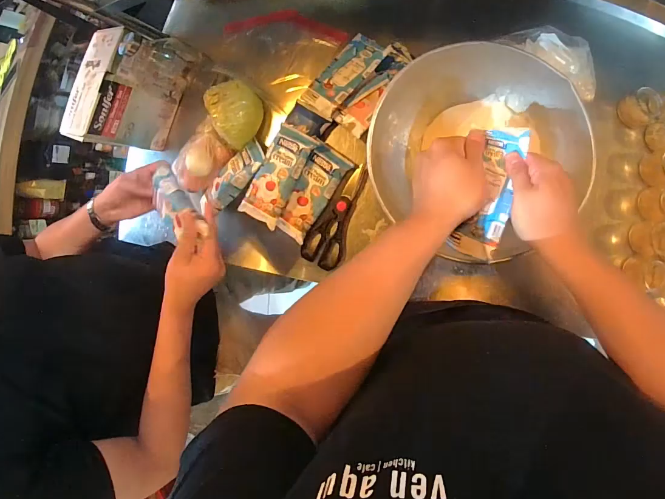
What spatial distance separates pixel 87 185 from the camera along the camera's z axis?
1.623m

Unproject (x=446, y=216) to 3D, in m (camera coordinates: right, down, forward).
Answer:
(0.120, -0.037, 0.388)

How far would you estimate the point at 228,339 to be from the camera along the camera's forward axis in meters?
0.734

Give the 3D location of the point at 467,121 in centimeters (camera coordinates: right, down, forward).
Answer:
(21.2, -21.6, 56.3)

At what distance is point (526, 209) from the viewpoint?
1.167 ft

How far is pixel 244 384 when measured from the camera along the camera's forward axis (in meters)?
0.330

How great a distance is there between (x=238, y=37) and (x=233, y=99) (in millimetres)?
206

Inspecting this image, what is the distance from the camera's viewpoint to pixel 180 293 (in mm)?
474

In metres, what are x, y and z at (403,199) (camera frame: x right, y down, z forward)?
(0.104, -0.075, 0.551)

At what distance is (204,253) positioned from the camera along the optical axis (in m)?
0.488

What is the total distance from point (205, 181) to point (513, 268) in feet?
1.938

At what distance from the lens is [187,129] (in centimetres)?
79.5

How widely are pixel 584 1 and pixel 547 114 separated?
0.312 m

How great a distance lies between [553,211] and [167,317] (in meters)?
0.496

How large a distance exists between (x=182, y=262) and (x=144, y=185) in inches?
6.85

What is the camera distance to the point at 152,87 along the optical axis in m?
0.670

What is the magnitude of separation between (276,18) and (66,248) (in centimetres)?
61.7

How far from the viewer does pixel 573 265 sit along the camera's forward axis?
321 millimetres
